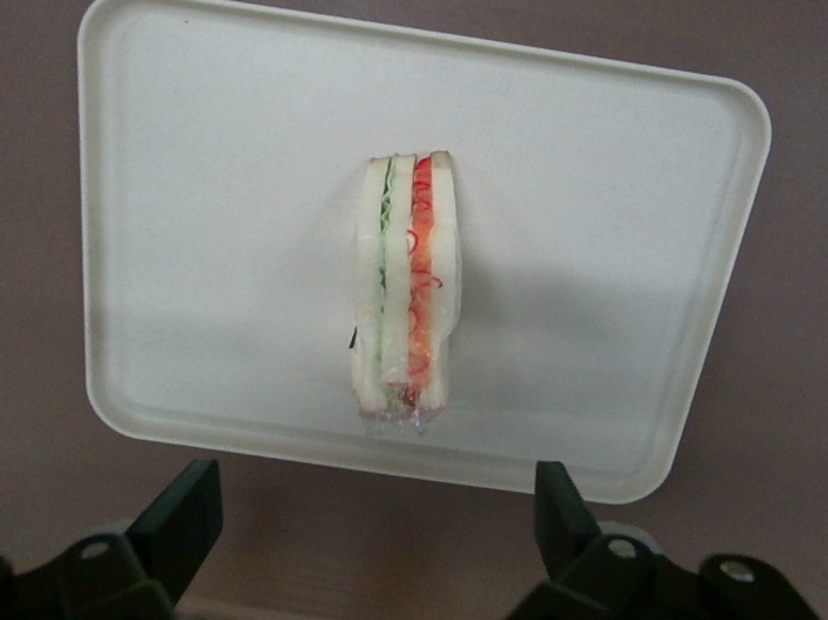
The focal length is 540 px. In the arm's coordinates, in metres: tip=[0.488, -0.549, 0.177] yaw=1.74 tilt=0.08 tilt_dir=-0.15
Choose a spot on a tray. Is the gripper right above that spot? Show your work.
Tray: pixel (226, 125)
Spot straight below the gripper: (396, 379)
Offset right in the image ≈ -0.100 m
Offset up in the image ≈ 0.114 m
Image right, in the arm's axes = (cos(yaw), sin(yaw)) = (cos(1.74), sin(1.74)) = (-0.168, 0.986)
Image up, in the arm's axes = (-sin(yaw), cos(yaw)) = (-0.986, -0.168)
Move = offset right · image right + offset up · image up = -0.100 · (-0.168, 0.986) + 0.114 · (-0.986, -0.168) = (-0.096, -0.118) m
New position = tip + move = (0.488, -0.549) + (-0.096, -0.118) = (0.392, -0.667) m
Length of the move = √((-0.096)² + (-0.118)²) = 0.152 m
Lined up (within 0.02 m)? 0.152 ≥ 0.02, so no
